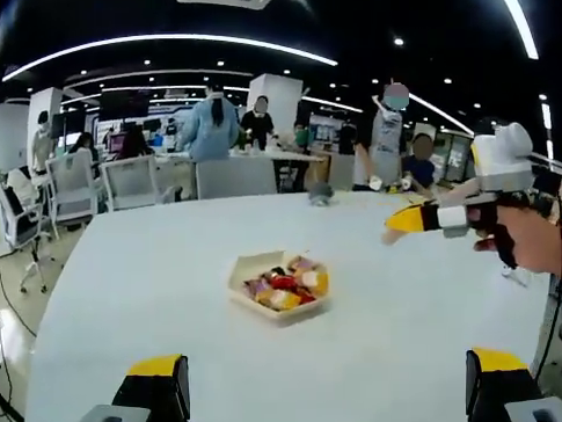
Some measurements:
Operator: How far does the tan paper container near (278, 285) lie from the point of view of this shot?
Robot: 1.5 ft.
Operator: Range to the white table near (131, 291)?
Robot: 1.4 ft.
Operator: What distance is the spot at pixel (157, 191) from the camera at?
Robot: 5.6 ft.
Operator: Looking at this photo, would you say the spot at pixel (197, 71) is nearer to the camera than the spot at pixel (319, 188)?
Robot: No.
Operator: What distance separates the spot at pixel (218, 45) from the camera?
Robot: 12.9 ft.
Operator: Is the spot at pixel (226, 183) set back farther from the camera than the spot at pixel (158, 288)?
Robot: Yes.
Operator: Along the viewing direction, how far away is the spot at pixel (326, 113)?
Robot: 19.3 ft.
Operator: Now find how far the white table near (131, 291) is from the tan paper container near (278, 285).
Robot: 1.0 ft.
